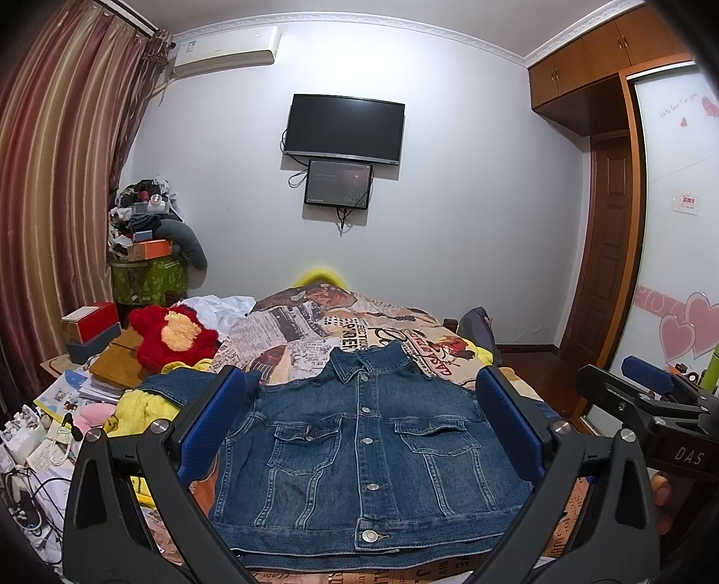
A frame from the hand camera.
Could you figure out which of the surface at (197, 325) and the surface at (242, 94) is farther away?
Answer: the surface at (242, 94)
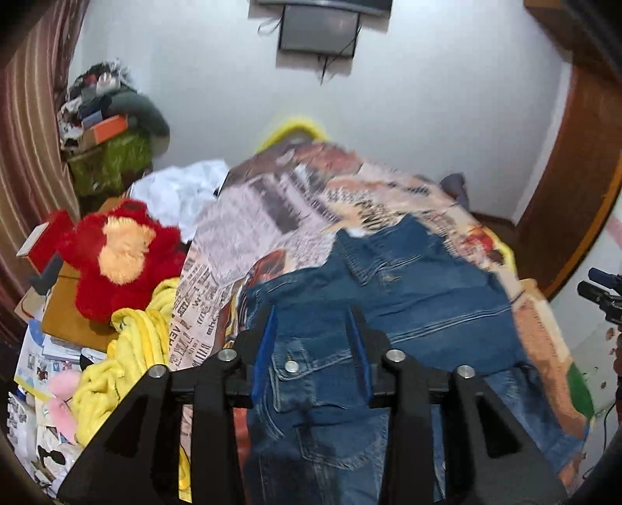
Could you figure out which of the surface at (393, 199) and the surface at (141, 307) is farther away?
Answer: the surface at (393, 199)
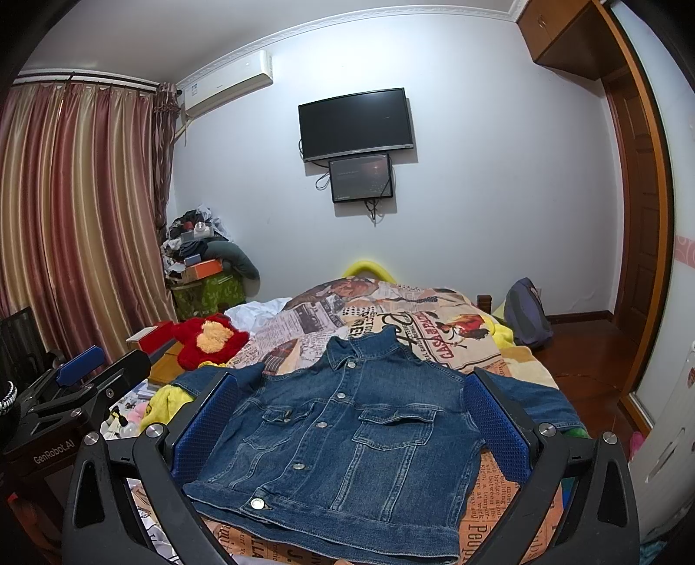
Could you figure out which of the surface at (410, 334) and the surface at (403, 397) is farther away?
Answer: the surface at (410, 334)
